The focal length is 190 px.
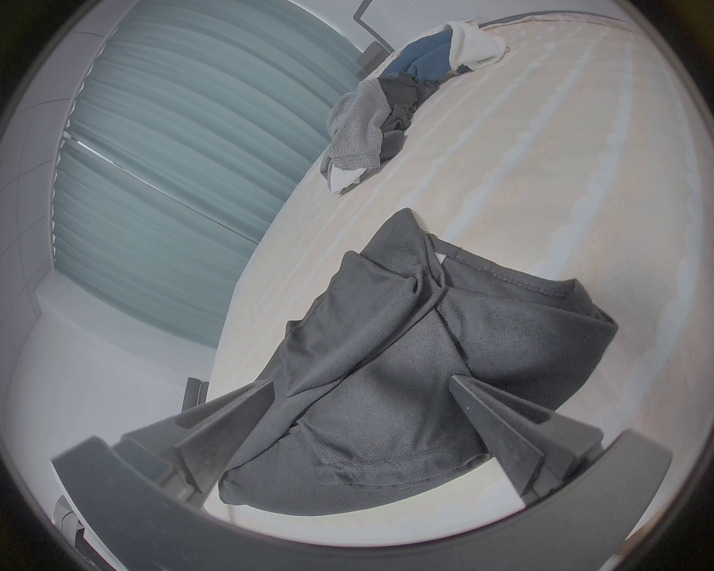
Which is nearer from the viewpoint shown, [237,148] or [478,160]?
[478,160]

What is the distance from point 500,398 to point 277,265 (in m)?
0.561

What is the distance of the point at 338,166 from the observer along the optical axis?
11.76 inches

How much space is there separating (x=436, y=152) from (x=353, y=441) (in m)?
0.304

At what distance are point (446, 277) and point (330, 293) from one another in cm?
12.5

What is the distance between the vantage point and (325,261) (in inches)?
11.36

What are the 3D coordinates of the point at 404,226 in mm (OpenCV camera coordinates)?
(43, -54, 167)

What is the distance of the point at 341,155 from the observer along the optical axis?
275 mm

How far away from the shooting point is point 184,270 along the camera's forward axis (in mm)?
1384

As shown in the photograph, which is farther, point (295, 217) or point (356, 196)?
point (295, 217)

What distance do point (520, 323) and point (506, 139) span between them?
17.7cm

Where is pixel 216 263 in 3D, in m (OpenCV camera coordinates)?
(-1.235, -0.193, 1.465)

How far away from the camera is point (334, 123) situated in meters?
0.303

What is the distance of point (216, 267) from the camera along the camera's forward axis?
1.487m

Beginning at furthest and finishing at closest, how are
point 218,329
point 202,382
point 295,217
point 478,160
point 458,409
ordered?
point 218,329 > point 202,382 > point 295,217 > point 478,160 > point 458,409

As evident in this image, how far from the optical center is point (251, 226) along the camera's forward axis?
138.1 cm

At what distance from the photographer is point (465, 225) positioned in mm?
136

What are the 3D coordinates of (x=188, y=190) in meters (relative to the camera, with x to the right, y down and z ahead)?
(-1.240, -0.698, 1.042)

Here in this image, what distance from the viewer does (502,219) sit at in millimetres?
112

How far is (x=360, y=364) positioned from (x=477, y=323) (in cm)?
9.0

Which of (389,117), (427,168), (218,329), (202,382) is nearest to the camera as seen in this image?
(427,168)

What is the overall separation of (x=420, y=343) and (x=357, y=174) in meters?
0.289

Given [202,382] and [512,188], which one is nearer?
[512,188]
